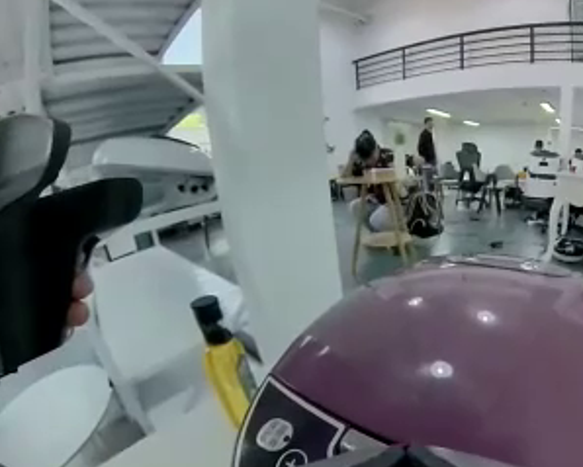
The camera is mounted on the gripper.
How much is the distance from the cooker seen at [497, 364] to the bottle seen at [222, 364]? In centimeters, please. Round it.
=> 32cm
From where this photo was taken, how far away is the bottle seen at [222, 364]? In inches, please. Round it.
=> 14in
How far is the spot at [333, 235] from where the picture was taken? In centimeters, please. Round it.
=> 90cm
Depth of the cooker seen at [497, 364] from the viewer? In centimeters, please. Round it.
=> 11cm
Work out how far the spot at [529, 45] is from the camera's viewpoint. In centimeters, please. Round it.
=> 406cm
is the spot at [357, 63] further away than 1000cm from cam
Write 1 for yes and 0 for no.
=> 0
